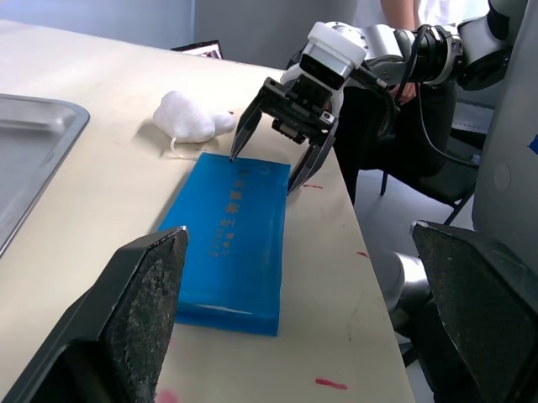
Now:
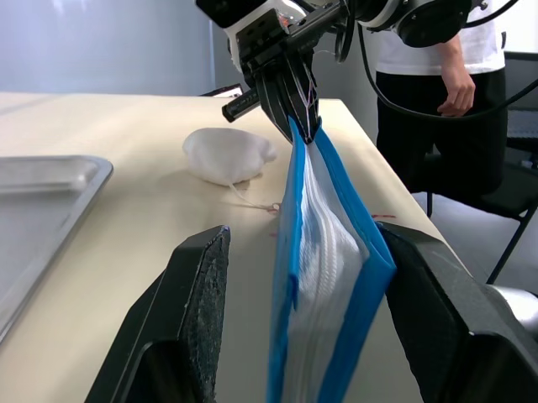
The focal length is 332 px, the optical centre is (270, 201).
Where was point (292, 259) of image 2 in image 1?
moved
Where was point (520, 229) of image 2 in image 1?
[453, 214]
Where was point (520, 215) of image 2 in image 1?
[455, 202]
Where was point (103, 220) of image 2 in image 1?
[79, 161]
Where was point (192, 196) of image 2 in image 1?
[157, 150]
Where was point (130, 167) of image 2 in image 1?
[103, 116]
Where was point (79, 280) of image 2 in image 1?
[60, 206]
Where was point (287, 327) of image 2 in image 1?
moved
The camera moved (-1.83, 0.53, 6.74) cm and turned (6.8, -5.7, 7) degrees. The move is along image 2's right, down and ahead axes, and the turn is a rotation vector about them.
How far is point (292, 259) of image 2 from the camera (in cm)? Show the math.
Match in image 1: it moved, so can't triangulate
Estimated depth ≈ 8.9 cm
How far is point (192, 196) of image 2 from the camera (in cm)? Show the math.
Match in image 1: (157, 150)
Lens distortion: small
With the camera's turn undone = (157, 150) rotated by (-6.8, 5.7, -7) degrees = (191, 202)
Disparity in y = 202 − 196 = 6 px, too small to triangulate
Estimated depth ≈ 29.9 cm
